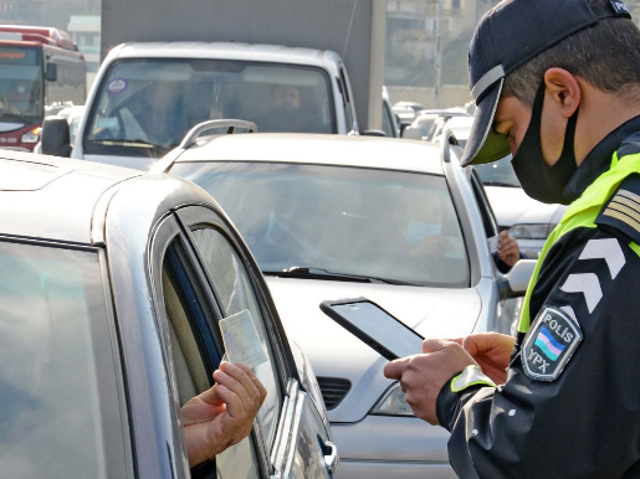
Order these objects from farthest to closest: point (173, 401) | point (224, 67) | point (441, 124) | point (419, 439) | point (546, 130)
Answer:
point (441, 124)
point (224, 67)
point (419, 439)
point (546, 130)
point (173, 401)

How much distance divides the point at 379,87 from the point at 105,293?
9.18m

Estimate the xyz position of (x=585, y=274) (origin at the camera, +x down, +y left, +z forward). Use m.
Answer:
(0.05, -0.40, 1.77)

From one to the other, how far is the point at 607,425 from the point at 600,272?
233 mm

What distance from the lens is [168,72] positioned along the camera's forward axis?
8.89m

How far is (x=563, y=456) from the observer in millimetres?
1803

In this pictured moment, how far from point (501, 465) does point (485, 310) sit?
9.62ft

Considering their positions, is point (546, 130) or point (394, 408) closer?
point (546, 130)

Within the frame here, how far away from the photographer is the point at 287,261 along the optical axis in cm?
519

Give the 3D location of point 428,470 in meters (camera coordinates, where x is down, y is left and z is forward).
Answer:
(0.82, -0.38, 4.10)

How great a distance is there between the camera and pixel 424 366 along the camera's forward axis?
7.25ft

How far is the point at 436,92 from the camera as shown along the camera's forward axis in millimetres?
60132

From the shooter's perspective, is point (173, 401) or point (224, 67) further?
point (224, 67)

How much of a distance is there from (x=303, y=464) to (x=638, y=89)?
3.72 ft

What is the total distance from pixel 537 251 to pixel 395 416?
686cm

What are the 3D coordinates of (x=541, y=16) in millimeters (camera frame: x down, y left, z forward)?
(-401, -397, 2094)

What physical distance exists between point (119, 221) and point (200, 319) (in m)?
0.37

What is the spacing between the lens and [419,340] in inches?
107

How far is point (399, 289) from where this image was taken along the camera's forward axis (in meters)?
4.99

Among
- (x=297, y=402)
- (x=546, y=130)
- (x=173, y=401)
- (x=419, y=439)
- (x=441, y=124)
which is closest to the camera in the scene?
(x=173, y=401)

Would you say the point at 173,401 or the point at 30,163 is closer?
the point at 173,401

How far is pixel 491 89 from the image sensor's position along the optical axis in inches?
85.2

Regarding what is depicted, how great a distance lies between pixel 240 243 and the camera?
293 cm
